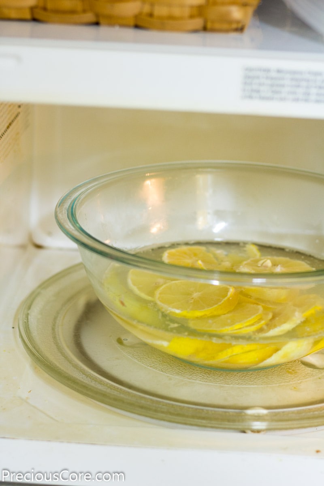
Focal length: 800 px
Operator: In three-dimensional space, how far apart are pixel column 210, row 290 and pixel column 37, row 263 (cm)? Roughly is fine.
Robot: Between pixel column 210, row 290 and pixel column 37, row 263, the distance is 21 cm.
Operator: In three-dimensional space, how far apart are the sliced lemon at column 195, row 298 and pixel column 52, row 381 (cm)? Roughly is fine.
Robot: Between the sliced lemon at column 195, row 298 and pixel column 52, row 381, the distance is 11 cm.
Operator: Let me know the depth of the sliced lemon at column 195, row 298. Answer in cm. Roughly is fine.
Robot: The estimated depth of the sliced lemon at column 195, row 298 from the camera is 54 cm.
Operator: How far does the camera sit from pixel column 210, row 290 (cm)? Roughly is fine.
Robot: Seen from the camera, pixel column 210, row 290 lies at a depth of 54 cm.
Operator: For this image, determine the depth of pixel column 12, row 41. Answer in cm. Roughly is fine.
Robot: Looking through the camera, pixel column 12, row 41 is about 43 cm away.
Operator: Tell me the distance from the camera to pixel column 37, row 263. Answer in cm. Roughly is fine.
Robot: From where the picture was taken, pixel column 37, row 263 is about 70 cm away.
Operator: Where along the depth axis is pixel column 52, row 381, counting from the camera (cm)? Roughly is fine.
Robot: The camera sees pixel column 52, row 381 at a depth of 52 cm.
